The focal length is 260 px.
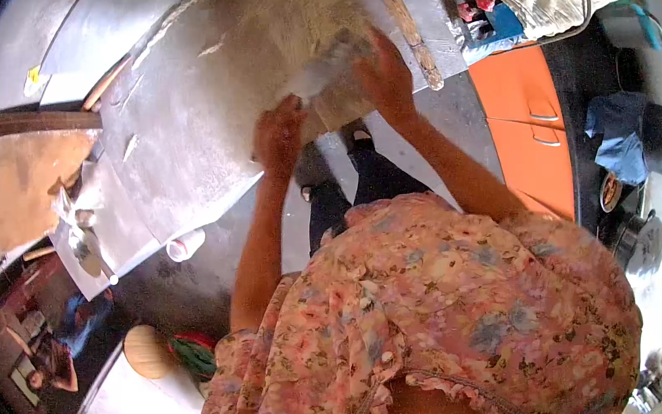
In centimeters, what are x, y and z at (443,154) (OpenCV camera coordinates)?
(16.1, -7.7, 34.0)

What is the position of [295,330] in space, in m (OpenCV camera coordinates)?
(-0.037, 0.125, 0.238)

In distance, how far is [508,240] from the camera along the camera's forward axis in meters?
0.216

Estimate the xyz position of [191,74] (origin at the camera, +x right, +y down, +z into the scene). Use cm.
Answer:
(-31.9, -29.7, 46.2)

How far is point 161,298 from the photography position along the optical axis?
6.259 ft

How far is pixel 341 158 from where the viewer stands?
1344 millimetres

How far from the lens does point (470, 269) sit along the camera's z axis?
0.665 ft

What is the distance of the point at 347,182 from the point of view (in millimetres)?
1367

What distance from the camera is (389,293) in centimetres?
21.6

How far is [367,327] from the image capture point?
187 mm

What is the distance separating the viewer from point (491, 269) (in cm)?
19.3

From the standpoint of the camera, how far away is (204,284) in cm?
178.1

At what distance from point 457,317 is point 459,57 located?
1.694 ft
